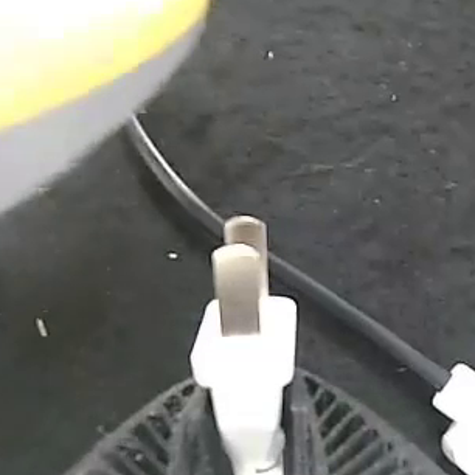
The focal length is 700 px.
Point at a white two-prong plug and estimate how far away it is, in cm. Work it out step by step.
Pixel: (244, 343)
Edges: (193, 374), (291, 379)
Apparent size = √((291 - 193)² + (379 - 374)²) = 98 px
Actual size ≈ 1.6 cm
Distance from the camera = focal length · actual size / apparent size = 700 · 1.6 / 98 = 11.4 cm
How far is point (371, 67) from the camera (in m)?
0.18
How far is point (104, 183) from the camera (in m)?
0.17
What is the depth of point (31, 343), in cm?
16.3
